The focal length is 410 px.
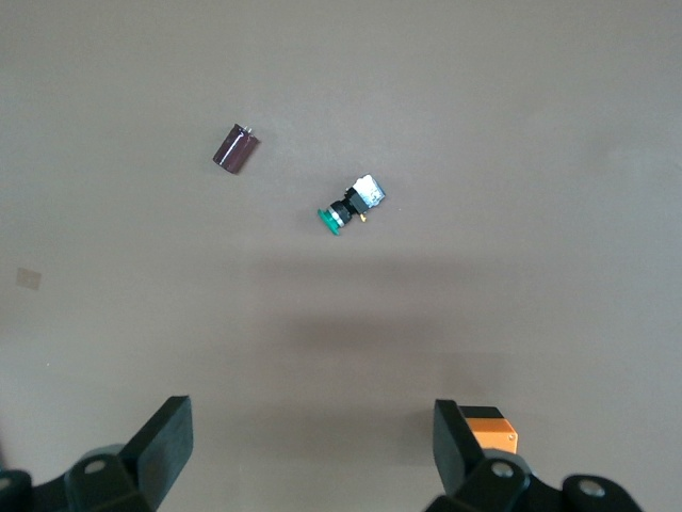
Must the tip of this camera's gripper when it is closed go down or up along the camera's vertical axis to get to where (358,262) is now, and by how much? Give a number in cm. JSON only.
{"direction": "up", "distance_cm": 5.3}

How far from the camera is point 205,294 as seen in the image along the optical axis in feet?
1.726

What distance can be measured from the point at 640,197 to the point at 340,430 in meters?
0.488

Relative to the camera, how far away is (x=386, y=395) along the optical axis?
54.8cm

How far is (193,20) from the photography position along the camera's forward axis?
0.478 m

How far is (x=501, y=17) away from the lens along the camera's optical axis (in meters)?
0.478

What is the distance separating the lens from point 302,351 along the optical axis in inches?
21.17

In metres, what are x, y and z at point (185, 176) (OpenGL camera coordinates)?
(-0.193, 0.099, -0.504)

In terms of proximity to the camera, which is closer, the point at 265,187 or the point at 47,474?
the point at 265,187

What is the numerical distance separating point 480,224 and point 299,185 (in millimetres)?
229

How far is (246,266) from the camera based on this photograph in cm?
52.1

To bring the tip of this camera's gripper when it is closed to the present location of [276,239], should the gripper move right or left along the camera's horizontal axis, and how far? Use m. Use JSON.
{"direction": "left", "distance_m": 0.073}

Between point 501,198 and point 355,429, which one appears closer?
point 501,198

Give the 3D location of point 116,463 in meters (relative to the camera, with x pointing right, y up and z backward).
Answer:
(-0.061, -0.056, -0.110)

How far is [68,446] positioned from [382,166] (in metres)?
0.561

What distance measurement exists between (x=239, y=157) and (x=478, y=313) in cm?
35.5

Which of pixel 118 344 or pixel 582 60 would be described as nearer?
pixel 582 60

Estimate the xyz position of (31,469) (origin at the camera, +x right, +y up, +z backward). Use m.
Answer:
(-0.427, -0.290, -0.560)

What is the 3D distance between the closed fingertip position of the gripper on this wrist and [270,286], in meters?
0.371

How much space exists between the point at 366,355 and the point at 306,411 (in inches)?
4.37

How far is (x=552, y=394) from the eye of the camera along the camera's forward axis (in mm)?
549

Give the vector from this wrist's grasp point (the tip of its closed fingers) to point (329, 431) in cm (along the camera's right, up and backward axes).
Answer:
(-0.8, -17.5, -39.1)

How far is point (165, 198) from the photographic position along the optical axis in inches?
19.99

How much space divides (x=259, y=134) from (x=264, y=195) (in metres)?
0.073

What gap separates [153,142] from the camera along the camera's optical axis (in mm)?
498
